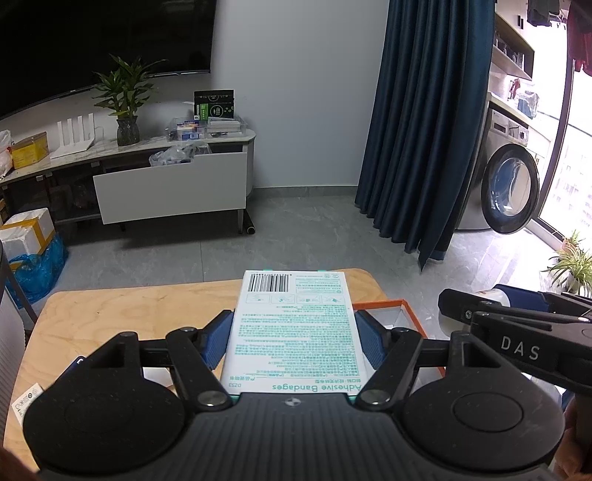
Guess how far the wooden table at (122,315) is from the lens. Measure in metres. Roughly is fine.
0.34
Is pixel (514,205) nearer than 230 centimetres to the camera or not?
Yes
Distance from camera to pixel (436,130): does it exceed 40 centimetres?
Yes
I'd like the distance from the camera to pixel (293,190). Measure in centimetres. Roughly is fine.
164
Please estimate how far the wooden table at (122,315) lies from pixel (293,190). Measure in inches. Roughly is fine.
55
